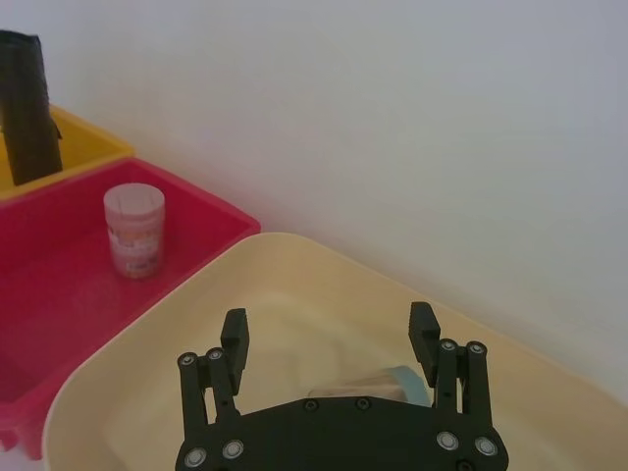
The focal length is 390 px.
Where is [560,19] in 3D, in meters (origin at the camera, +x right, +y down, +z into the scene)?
(0.150, -0.132, 0.233)

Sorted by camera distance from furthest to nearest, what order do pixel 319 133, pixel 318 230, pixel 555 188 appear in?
pixel 318 230
pixel 319 133
pixel 555 188

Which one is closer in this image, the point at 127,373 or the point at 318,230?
the point at 127,373

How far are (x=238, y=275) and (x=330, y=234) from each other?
0.111 metres

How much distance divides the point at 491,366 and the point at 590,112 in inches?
8.02

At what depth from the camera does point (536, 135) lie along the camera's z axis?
0.885 ft

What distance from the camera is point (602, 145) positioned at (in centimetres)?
25.0

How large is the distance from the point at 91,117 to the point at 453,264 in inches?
19.81

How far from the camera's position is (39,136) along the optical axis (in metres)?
0.376

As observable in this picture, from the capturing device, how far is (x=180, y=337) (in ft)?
0.973

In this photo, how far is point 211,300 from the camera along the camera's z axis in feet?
1.058

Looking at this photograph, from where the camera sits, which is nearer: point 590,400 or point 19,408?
point 19,408

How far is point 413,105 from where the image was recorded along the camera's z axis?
30.9cm

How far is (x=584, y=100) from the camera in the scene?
0.245 meters

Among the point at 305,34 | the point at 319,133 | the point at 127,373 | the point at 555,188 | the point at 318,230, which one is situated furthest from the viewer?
the point at 318,230

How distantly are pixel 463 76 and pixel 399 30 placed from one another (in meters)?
0.059

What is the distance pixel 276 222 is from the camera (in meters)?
0.441

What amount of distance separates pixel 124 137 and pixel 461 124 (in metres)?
0.428

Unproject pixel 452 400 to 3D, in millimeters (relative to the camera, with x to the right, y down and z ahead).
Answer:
(46, 55, 128)

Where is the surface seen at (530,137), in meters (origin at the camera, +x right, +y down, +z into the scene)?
(0.153, -0.070, 0.273)

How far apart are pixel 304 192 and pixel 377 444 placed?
1.068 feet

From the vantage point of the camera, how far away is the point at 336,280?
359 mm
